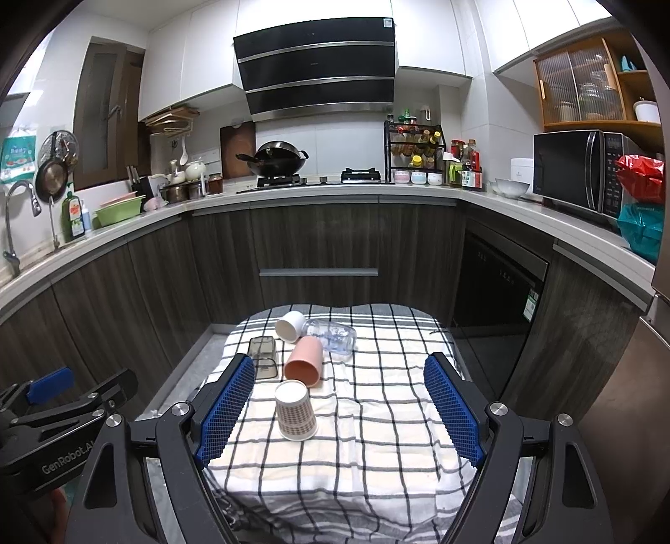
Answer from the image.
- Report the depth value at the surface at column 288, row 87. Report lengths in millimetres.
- approximately 1189 mm
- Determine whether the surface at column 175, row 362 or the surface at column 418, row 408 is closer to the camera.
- the surface at column 418, row 408
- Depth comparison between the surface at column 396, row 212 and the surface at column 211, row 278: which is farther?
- the surface at column 211, row 278
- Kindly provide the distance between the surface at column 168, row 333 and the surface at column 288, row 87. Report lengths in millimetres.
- approximately 1531 mm
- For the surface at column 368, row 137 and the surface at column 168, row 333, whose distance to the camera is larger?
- the surface at column 368, row 137
